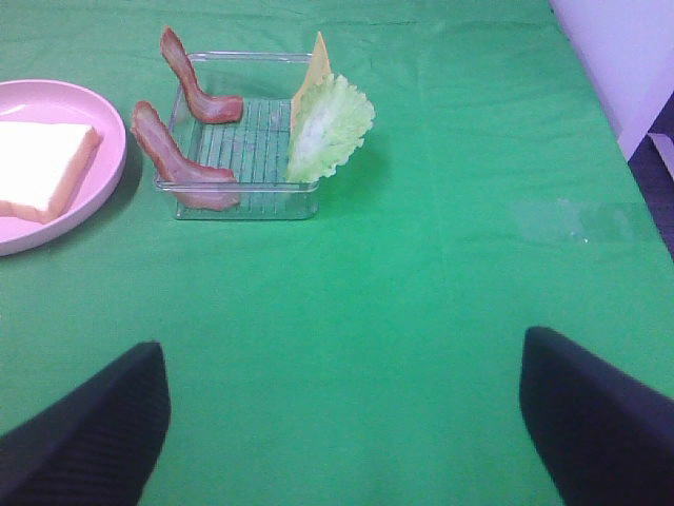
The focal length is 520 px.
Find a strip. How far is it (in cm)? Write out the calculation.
Pixel: (206, 108)
Edges: (160, 50), (232, 120)
Apparent size = sqrt((232 - 160)^2 + (120 - 50)^2) = 100 px
Physical size ≈ 9.1 cm
Depth = focal length * physical size / apparent size = 520 * 9.1 / 100 = 47.3 cm
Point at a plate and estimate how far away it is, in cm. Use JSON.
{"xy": [40, 100], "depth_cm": 51.9}
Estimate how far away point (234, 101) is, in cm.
53.4
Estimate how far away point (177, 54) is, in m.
0.490
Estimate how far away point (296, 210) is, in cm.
45.2
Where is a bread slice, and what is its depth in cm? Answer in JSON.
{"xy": [43, 157], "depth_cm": 44.3}
